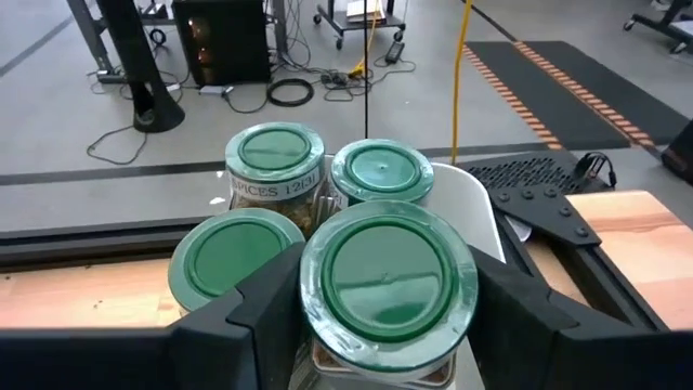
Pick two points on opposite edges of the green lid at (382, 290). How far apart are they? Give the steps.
Actual size: about 4.2 cm
Edge pixels: (300, 283), (476, 299)
Size in the image = sqrt((476 - 300)^2 + (299 - 283)^2) = 177 px
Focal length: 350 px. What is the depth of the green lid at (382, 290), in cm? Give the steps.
Depth = focal length * actual size / size in the image = 350 * 4.2 / 177 = 8.3 cm
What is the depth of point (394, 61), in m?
2.572
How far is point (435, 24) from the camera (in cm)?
324.6
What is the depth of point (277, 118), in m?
1.946
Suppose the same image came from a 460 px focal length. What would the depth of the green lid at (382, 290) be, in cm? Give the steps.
Depth = focal length * actual size / size in the image = 460 * 4.2 / 177 = 10.9 cm
